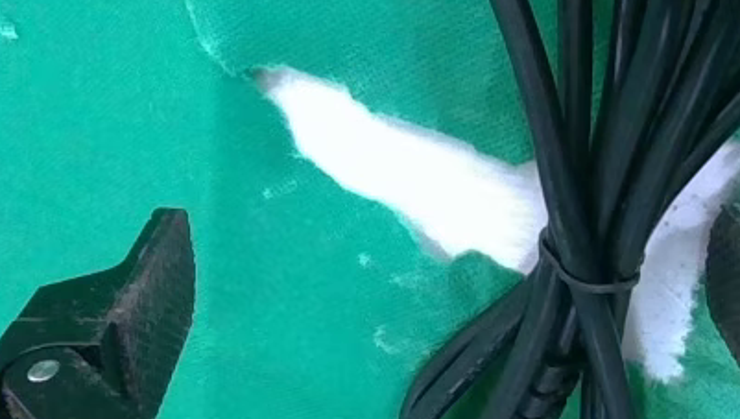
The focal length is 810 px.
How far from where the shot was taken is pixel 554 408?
0.532ft

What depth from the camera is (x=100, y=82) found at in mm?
204

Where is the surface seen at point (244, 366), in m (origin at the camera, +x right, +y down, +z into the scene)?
(-0.034, 0.043, 0.224)

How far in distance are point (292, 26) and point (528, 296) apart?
0.250ft

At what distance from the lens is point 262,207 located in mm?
198

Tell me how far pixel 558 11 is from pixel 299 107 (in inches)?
2.67

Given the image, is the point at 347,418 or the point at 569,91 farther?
the point at 347,418

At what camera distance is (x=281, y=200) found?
0.195m

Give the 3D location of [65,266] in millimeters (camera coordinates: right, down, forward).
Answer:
(-88, 17, 237)

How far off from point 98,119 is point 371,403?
102 mm

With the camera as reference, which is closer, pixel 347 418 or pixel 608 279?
pixel 608 279

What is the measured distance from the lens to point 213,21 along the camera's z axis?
0.182m

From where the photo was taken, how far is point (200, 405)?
23.7 centimetres

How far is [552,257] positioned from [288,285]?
3.27 inches

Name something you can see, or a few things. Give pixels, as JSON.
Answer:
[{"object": "power cord", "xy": [617, 146]}]

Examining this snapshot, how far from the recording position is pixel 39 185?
229 mm

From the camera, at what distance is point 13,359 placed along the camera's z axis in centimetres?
11.4
